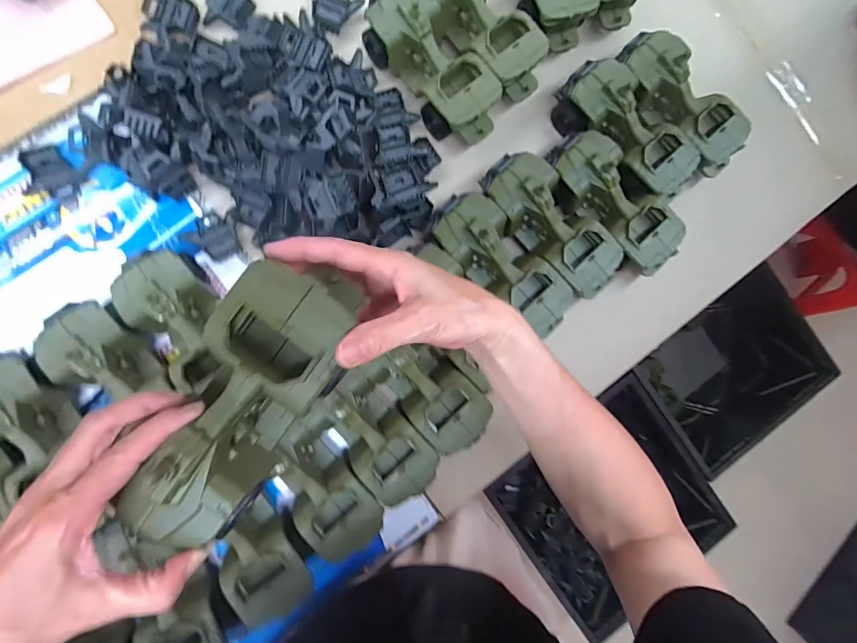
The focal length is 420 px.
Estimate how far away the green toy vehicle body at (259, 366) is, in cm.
25.6
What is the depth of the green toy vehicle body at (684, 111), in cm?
52.6
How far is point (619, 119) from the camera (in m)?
0.489
